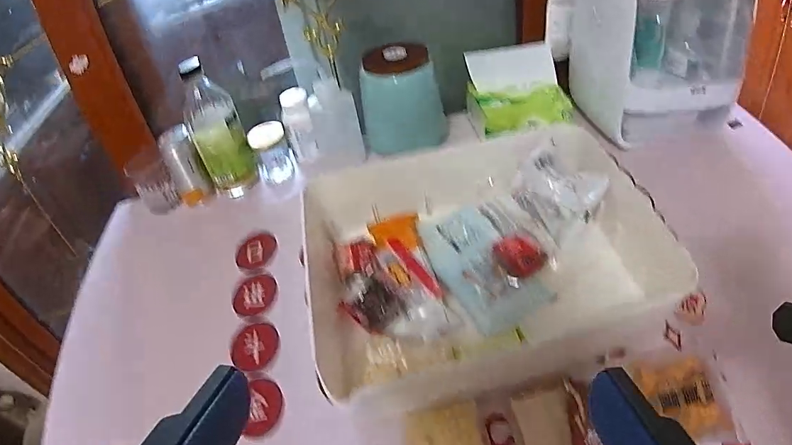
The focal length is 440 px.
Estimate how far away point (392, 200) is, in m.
0.476
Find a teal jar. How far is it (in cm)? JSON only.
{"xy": [403, 115], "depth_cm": 53.7}
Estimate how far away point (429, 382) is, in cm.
29.4
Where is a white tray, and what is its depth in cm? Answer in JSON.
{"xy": [628, 271], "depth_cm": 41.0}
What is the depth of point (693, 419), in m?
0.269
